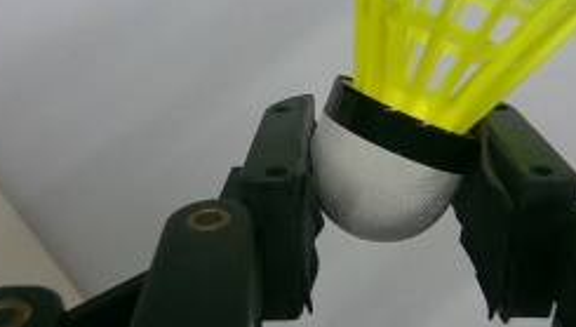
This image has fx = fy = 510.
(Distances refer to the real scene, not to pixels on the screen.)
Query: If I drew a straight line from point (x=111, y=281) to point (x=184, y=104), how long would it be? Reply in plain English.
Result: I get 0.075 meters.
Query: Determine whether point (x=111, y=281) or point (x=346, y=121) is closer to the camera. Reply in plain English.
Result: Point (x=346, y=121) is nearer.
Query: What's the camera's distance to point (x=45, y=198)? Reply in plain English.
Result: Point (x=45, y=198) sits about 0.212 meters away.
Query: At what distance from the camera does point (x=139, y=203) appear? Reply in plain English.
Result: Around 0.211 meters.
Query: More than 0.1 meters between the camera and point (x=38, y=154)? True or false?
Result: True
